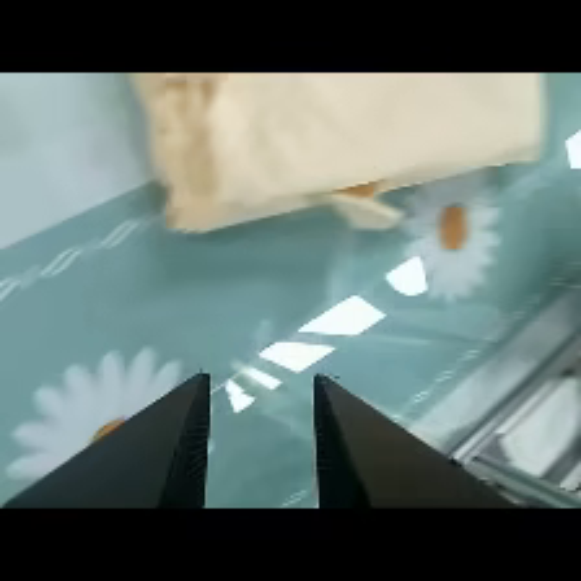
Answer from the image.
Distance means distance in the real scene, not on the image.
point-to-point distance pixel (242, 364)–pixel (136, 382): 0.07 meters
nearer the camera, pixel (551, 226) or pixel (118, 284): pixel (118, 284)
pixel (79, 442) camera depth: 0.33 meters
